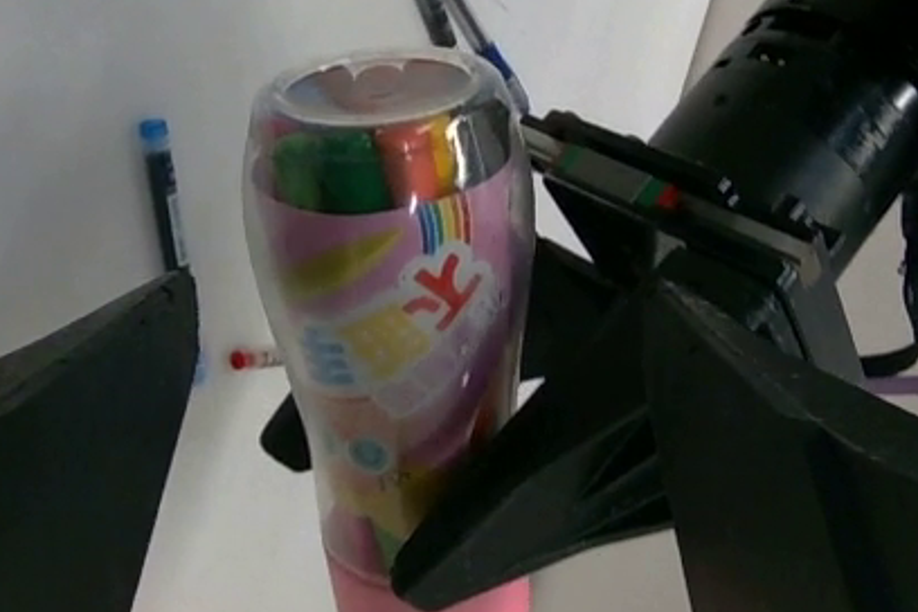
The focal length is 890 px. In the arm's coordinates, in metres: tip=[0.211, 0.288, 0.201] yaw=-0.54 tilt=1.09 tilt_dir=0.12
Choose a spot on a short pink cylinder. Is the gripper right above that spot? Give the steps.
Short pink cylinder: pixel (388, 325)
Going straight down, the gripper lands at: (414, 293)
Offset right in the picture: about -0.012 m
Offset up in the picture: about 0.000 m
Picture right, in the arm's axes = (cos(yaw), sin(yaw)) = (cos(-0.54), sin(-0.54)) = (0.858, -0.514)
Picture up, in the arm's axes = (-sin(yaw), cos(yaw)) = (0.514, 0.858)
Move = offset right * picture right + offset up * picture up = -0.012 * (0.858, -0.514) + 0.000 * (0.514, 0.858) = (-0.010, 0.006) m
New position = tip + move = (0.211, 0.288) + (-0.010, 0.006) = (0.201, 0.294) m
Distance to move = sqrt((-0.010)^2 + 0.006^2) = 0.012 m
Lined up (within 0.02 m)? 0.012 < 0.02, so yes
